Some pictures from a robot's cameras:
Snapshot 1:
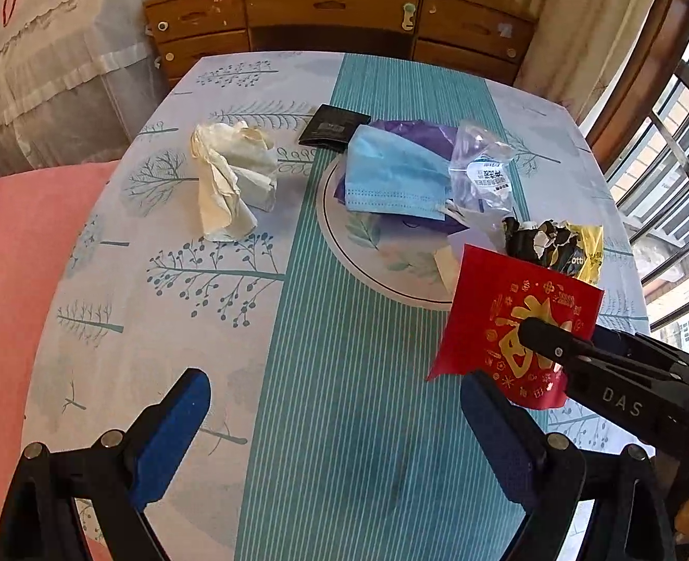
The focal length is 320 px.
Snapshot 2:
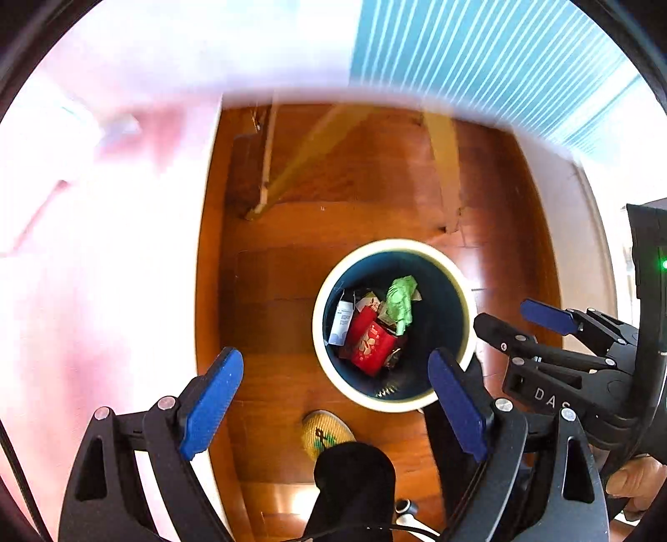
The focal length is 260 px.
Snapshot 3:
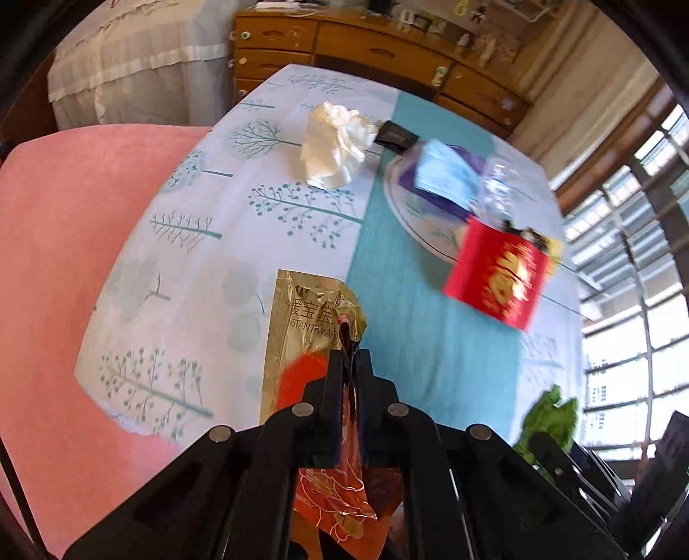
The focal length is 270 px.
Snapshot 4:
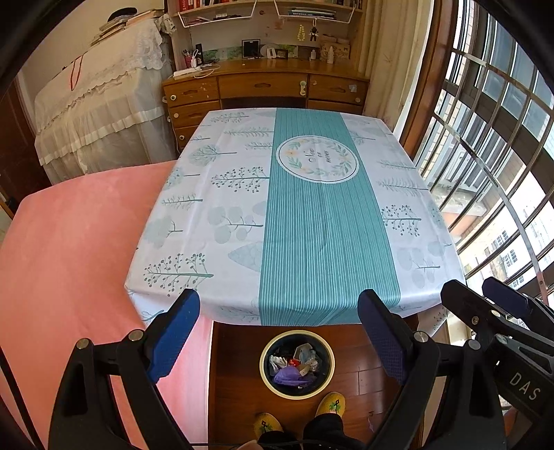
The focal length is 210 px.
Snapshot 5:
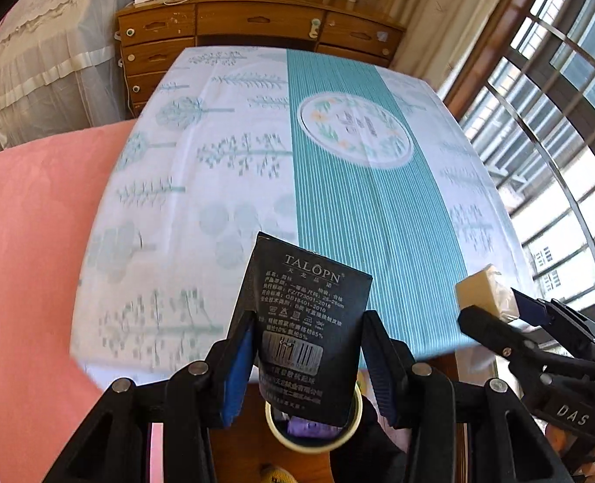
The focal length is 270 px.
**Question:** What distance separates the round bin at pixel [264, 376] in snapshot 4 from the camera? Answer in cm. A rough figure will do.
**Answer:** ~55 cm

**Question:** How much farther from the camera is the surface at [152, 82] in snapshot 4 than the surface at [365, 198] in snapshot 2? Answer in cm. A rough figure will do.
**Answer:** 24 cm

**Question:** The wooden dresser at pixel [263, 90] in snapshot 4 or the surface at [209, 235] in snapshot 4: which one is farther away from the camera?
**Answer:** the wooden dresser at pixel [263, 90] in snapshot 4

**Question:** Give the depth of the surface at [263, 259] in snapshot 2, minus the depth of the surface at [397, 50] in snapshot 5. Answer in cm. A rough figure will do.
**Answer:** -27 cm

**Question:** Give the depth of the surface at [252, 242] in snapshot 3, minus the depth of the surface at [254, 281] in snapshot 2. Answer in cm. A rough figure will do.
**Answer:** -33 cm

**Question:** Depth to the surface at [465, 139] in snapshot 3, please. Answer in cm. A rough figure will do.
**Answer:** ~40 cm

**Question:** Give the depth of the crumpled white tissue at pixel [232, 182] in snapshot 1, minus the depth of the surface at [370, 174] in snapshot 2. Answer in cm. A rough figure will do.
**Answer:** -43 cm

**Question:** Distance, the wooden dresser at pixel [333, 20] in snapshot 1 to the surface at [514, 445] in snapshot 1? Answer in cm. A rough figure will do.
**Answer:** ~98 cm

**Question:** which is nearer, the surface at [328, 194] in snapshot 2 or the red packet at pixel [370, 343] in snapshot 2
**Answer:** the red packet at pixel [370, 343] in snapshot 2

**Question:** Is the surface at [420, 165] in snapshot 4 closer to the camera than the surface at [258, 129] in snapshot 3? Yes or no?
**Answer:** no

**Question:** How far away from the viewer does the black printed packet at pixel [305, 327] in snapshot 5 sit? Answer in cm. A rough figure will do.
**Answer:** ~10 cm

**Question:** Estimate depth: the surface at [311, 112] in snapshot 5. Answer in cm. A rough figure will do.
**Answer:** ~40 cm

